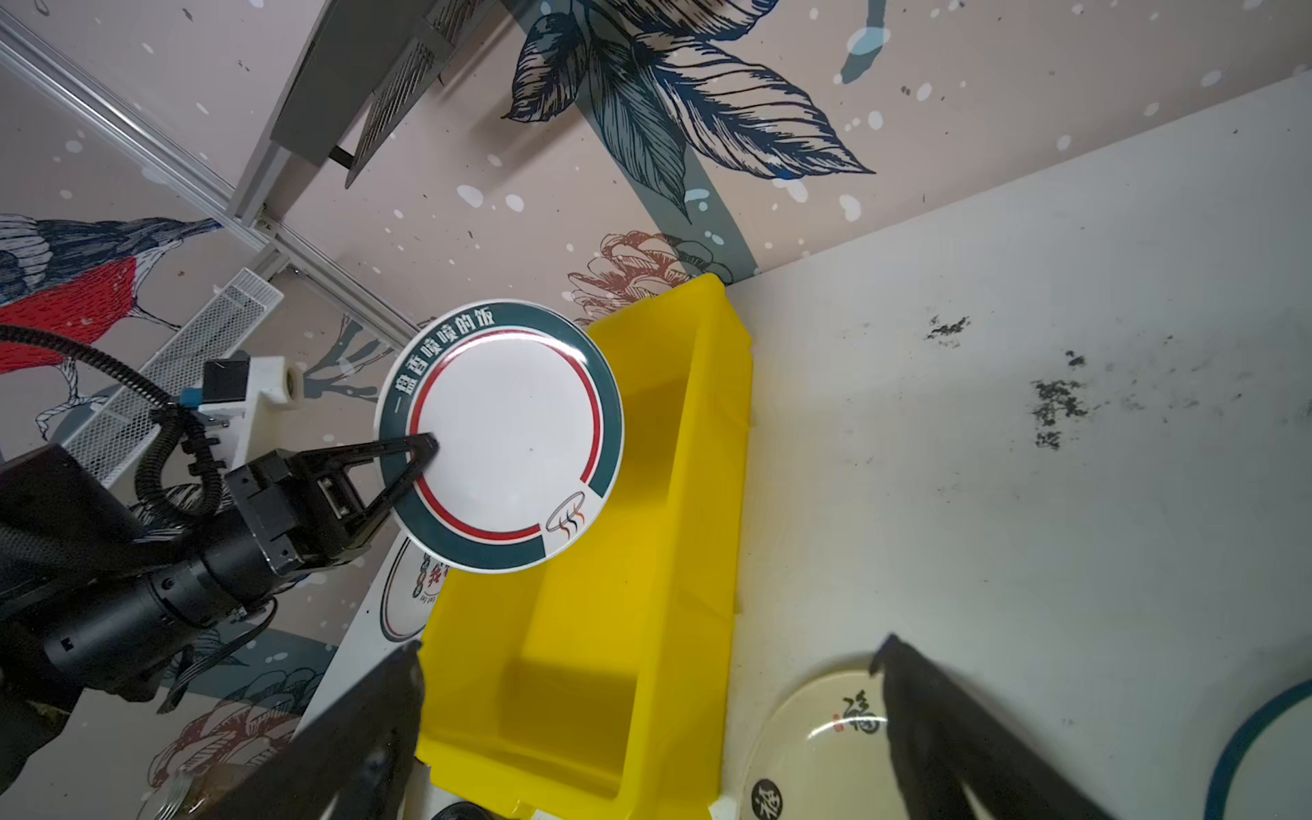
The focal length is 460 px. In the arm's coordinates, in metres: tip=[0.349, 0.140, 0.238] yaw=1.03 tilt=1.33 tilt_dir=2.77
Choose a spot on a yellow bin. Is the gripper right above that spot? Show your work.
Yellow bin: pixel (576, 653)
Going straight down, the gripper lands at: (921, 807)
Error right in the image ≈ -0.231 m
Error up in the image ≈ 0.113 m
Image right, in the arm's axes = (cos(yaw), sin(yaw)) = (cos(1.03), sin(1.03)) = (0.515, 0.857)
Image up, in the arm's axes = (-sin(yaw), cos(yaw)) = (-0.857, 0.515)
Move = error right × image right + error up × image up = -0.231 × (0.515, 0.857) + 0.113 × (-0.857, 0.515) = (-0.216, -0.140) m
Goal = tip + move = (0.349, 0.140) + (-0.216, -0.140) = (0.133, 0.000) m
Length of the move = √((-0.216)² + (-0.140)²) = 0.257 m
Lined up (within 0.02 m)? 0.257 ≥ 0.02, so no
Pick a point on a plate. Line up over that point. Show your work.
Plate: pixel (503, 380)
Going straight down, the gripper lands at: (921, 807)
Error right in the image ≈ -0.163 m
Error up in the image ≈ 0.233 m
Image right, in the arm's axes = (cos(yaw), sin(yaw)) = (cos(1.03), sin(1.03)) = (0.515, 0.857)
Image up, in the arm's axes = (-sin(yaw), cos(yaw)) = (-0.857, 0.515)
Move = error right × image right + error up × image up = -0.163 × (0.515, 0.857) + 0.233 × (-0.857, 0.515) = (-0.284, -0.020) m
Goal = tip + move = (0.349, 0.140) + (-0.284, -0.020) = (0.065, 0.120) m
Length of the move = √((-0.284)² + (-0.020)²) = 0.285 m
Lined up to begin with (within 0.02 m)? 0.285 ≥ 0.02, so no
